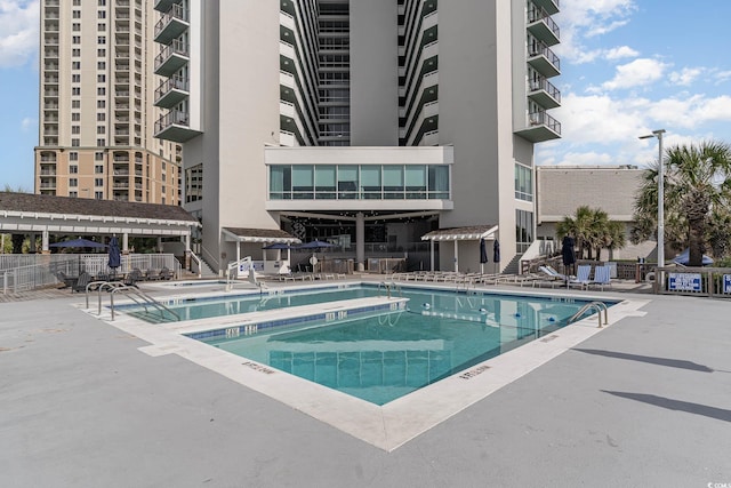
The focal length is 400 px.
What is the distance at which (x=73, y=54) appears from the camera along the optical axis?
67.9 m

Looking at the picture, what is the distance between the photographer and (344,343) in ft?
30.5

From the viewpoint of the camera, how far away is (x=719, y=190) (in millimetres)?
16359

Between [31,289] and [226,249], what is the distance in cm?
1053

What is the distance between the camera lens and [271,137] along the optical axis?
29422 mm

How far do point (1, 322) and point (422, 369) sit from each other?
10.2 meters

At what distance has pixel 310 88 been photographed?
140 feet

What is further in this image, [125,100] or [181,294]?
[125,100]

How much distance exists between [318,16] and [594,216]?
40.3 metres

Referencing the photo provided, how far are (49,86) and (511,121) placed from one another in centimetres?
7791

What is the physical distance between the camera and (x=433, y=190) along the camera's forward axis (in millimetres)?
28188

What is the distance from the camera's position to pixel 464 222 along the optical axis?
27281 millimetres

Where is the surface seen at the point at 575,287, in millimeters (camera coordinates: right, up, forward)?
(9767, -2023, 18438)

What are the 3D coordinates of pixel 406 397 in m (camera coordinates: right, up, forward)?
(0.49, -1.84, 4.76)

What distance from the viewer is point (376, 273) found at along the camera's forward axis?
28672 mm

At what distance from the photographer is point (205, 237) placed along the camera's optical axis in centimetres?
2772

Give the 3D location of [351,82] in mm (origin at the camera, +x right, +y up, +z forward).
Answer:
(-1556, 17555, 43125)

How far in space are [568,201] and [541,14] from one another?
15.8m

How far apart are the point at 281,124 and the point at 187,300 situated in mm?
20300

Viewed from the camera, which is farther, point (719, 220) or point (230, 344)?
point (719, 220)

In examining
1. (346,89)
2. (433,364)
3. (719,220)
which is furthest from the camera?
(346,89)

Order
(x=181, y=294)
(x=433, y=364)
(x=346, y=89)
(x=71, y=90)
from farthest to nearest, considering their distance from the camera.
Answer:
(x=71, y=90), (x=346, y=89), (x=181, y=294), (x=433, y=364)

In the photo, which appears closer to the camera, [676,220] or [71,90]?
[676,220]
